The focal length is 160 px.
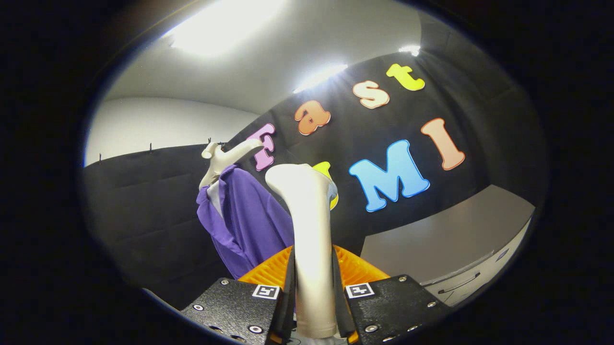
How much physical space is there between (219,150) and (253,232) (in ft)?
1.076

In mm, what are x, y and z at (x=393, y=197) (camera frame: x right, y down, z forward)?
(404, 107, 711)

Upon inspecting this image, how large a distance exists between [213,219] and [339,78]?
1.097 m

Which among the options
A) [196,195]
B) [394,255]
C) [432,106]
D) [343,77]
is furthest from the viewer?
[196,195]

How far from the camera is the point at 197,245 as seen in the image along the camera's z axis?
2.358 feet

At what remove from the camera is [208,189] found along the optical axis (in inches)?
17.63

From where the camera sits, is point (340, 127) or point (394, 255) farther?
point (340, 127)

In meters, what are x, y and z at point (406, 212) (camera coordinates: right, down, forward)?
(0.475, 0.201, 0.679)

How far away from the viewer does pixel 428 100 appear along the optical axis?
581mm

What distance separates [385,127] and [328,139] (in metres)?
0.330

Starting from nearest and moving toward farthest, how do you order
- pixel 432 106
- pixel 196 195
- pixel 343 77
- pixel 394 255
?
pixel 394 255
pixel 432 106
pixel 343 77
pixel 196 195

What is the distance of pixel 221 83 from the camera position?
1.608 meters

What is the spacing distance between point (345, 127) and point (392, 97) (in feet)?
1.160

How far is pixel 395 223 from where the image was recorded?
702 millimetres

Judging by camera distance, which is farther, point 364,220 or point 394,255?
point 364,220

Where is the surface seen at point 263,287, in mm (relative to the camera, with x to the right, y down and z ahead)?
(-26, 67, 61)

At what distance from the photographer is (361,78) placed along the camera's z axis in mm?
750

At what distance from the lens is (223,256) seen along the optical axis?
0.417m

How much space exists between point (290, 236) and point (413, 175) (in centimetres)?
65.8

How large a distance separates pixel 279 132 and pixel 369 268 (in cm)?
101.9

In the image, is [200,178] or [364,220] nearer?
[364,220]

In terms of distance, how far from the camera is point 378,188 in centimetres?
74.3

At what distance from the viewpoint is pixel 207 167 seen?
1.083 m
